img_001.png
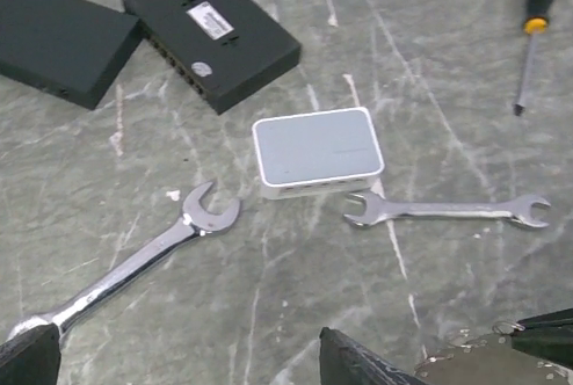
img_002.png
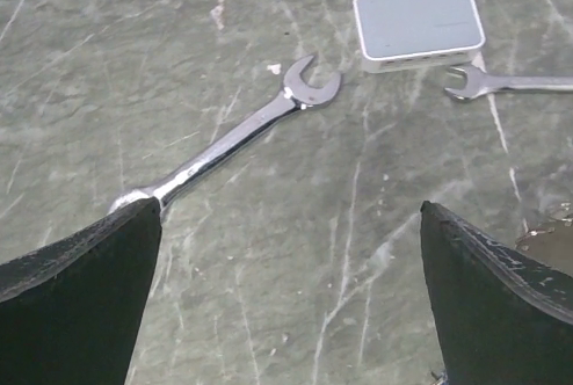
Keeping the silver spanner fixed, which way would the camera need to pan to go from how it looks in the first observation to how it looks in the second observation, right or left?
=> Left
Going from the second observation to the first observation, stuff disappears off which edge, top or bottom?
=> Bottom
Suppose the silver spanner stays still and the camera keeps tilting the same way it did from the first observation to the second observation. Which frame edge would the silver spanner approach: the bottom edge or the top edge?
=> The top edge
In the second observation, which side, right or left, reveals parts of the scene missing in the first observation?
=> Left
